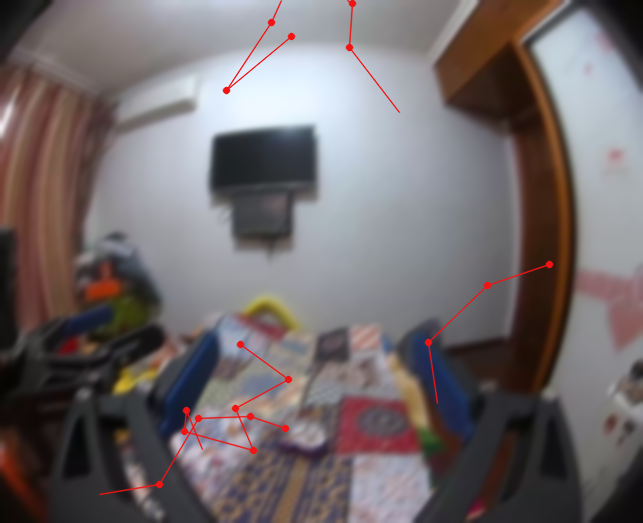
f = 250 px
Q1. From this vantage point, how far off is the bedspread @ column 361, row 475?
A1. 0.9 ft

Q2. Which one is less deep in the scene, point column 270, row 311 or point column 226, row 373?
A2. point column 226, row 373

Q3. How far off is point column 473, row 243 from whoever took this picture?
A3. 5.4 ft

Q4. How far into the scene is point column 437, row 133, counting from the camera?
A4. 5.1 ft

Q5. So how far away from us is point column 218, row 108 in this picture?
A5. 5.1 ft

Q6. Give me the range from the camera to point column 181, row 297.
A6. 5.7 ft

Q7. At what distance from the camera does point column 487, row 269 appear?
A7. 5.4 ft

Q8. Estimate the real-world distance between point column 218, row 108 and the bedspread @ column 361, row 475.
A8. 7.1 ft

